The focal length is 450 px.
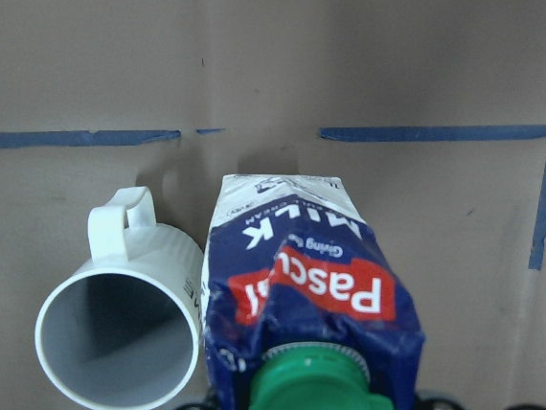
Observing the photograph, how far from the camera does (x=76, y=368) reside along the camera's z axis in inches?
9.66

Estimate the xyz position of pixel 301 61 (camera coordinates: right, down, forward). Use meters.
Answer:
(0.018, -0.092, 0.287)

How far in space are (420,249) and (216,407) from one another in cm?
24.1

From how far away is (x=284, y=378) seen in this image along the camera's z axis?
107mm

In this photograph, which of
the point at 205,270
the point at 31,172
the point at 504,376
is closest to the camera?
the point at 205,270

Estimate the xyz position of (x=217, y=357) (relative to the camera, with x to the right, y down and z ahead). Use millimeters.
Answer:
(-14, 39, 113)

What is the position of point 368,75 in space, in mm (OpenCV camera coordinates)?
(62, -85, 292)

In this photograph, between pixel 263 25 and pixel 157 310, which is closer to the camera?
pixel 263 25

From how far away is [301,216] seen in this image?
0.515ft

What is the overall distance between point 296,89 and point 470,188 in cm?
14.2

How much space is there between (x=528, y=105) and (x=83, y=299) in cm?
31.9

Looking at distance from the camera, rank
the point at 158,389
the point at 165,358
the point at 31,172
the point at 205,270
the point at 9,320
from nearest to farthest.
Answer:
the point at 205,270, the point at 158,389, the point at 165,358, the point at 31,172, the point at 9,320

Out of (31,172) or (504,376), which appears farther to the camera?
(504,376)

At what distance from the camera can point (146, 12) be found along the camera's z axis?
0.894 feet

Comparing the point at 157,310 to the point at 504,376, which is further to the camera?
the point at 504,376

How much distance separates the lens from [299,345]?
11.3cm

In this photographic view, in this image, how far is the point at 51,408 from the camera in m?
0.340

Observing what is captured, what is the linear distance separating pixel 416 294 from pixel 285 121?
163mm

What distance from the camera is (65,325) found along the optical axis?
0.818 feet

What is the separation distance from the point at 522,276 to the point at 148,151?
289 millimetres

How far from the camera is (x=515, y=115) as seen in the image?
305 mm

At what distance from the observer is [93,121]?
11.30 inches

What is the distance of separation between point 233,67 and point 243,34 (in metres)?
0.021
